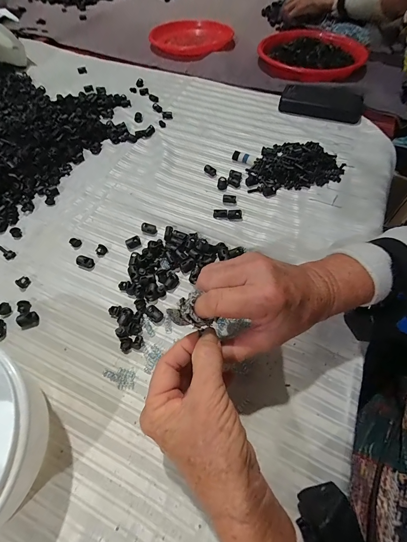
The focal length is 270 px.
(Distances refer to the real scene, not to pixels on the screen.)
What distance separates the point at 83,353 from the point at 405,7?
0.72m

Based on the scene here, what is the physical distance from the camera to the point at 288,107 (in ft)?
1.66

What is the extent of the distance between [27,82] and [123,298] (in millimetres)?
579

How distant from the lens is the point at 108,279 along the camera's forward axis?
33.6cm

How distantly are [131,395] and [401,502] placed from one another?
0.891 feet

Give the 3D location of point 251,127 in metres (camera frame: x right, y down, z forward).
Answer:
(0.090, -0.267, 0.501)

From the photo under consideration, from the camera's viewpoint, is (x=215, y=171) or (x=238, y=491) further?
(x=215, y=171)

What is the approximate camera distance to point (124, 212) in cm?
39.6

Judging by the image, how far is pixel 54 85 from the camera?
1.910 feet

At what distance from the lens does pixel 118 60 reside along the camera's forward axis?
2.138ft

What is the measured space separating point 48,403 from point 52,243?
20.1cm

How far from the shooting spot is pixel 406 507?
243 millimetres

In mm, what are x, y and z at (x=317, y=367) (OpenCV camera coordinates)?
(116, 98, 275)

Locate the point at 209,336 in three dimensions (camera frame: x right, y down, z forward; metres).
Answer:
(0.005, 0.051, 0.210)

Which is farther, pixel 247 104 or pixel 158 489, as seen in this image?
pixel 247 104

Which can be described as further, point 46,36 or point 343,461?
point 46,36

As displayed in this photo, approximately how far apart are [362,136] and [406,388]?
0.39 meters

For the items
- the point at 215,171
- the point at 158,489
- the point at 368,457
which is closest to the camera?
the point at 158,489

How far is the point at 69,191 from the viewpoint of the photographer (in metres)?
0.42

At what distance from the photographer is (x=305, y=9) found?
576mm

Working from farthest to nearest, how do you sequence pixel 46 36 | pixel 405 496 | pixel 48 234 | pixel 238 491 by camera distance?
1. pixel 46 36
2. pixel 48 234
3. pixel 405 496
4. pixel 238 491

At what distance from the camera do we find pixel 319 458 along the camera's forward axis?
0.770 ft

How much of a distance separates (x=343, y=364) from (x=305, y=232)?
17.4 centimetres
